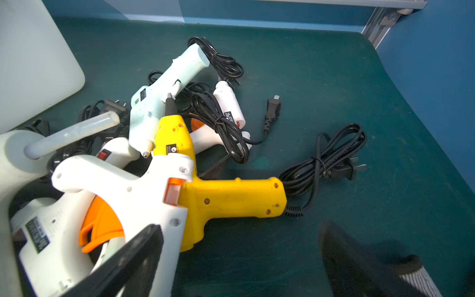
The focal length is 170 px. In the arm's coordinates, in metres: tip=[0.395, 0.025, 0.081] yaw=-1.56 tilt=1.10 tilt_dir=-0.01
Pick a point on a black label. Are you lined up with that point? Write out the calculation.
Black label: at (40, 235)
Where the gripper would land, going straight down: (234, 249)
Error right in the picture ≈ -0.141 m
Error up in the picture ≈ 0.003 m
Picture right, in the arm's axes = (cos(yaw), sin(yaw)) = (cos(-1.56), sin(-1.56)) = (0.011, -1.000)
Picture up, in the arm's axes = (-sin(yaw), cos(yaw)) = (1.000, 0.011)
Move = error right * picture right + error up * picture up = -0.141 * (0.011, -1.000) + 0.003 * (1.000, 0.011) = (0.001, 0.141) m
Goal = tip + move = (0.395, 0.025) + (0.001, 0.141) = (0.396, 0.166) m
Distance to move = sqrt(0.001^2 + 0.141^2) = 0.141 m
Lined up (within 0.02 m)? 0.141 >= 0.02, so no
